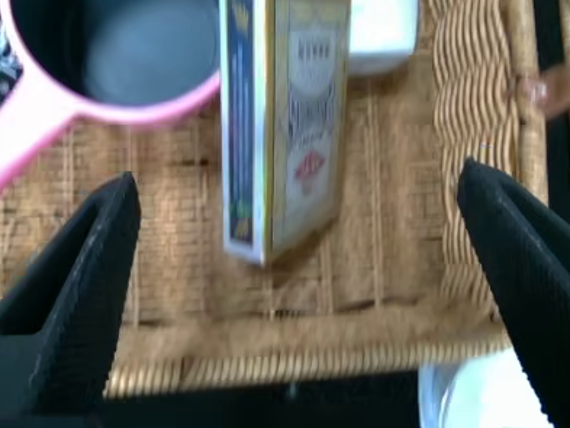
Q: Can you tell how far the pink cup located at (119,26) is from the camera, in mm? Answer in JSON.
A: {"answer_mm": 183}
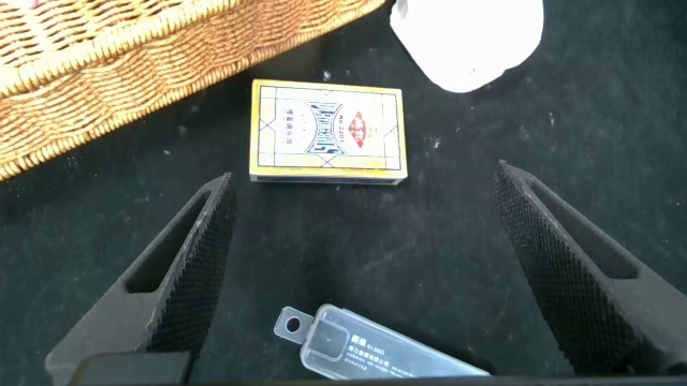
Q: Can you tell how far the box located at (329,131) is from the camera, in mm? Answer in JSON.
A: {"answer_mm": 213}
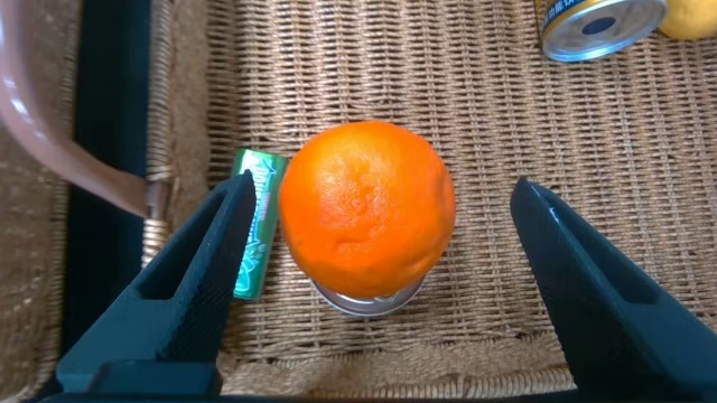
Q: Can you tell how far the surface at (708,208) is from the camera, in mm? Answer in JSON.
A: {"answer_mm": 256}
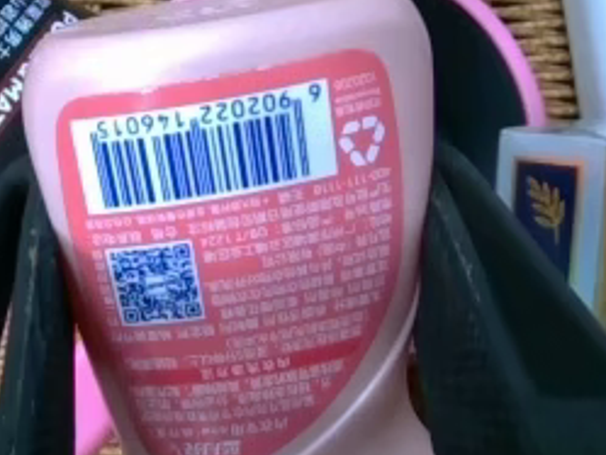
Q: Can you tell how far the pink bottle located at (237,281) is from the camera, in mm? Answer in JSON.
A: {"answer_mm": 98}
